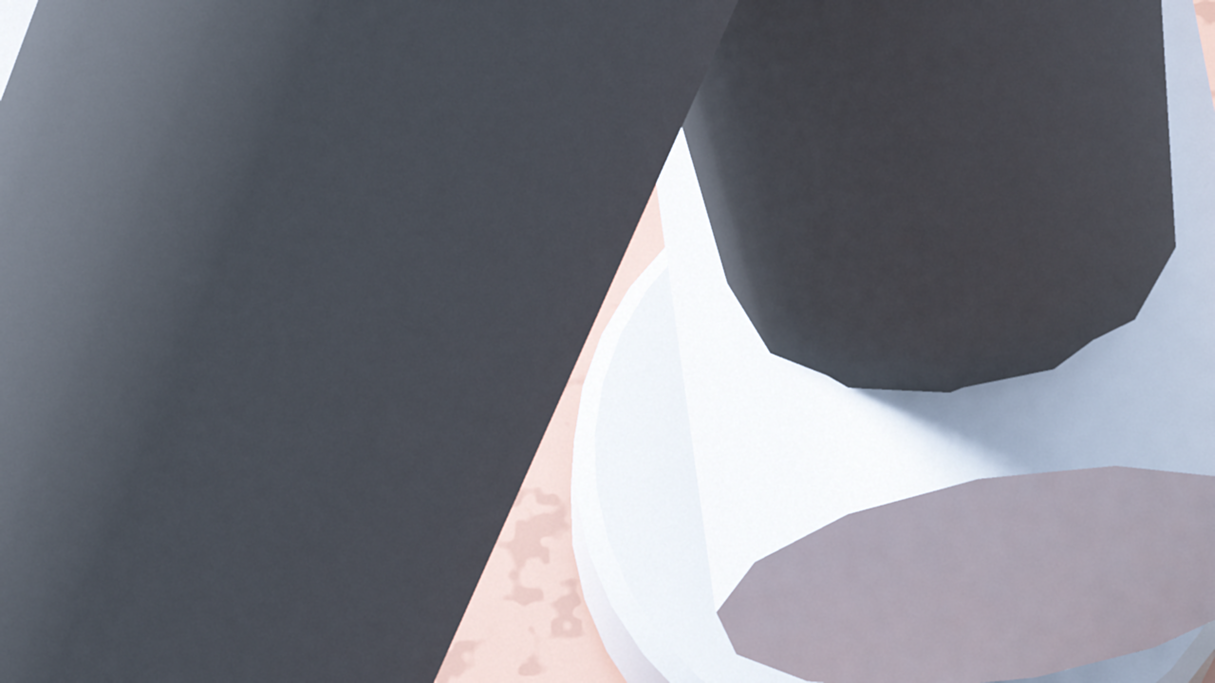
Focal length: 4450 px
[request] depth of pixel (949, 633) relative to pixel (234, 490), how much more
[reply] 28.5 cm
[request] Pick the farther one: pixel (220, 635) or pixel (1066, 384).
[reply] pixel (1066, 384)
[request] Depth estimate for pixel (1166, 135), please.
[reply] 76.2 cm
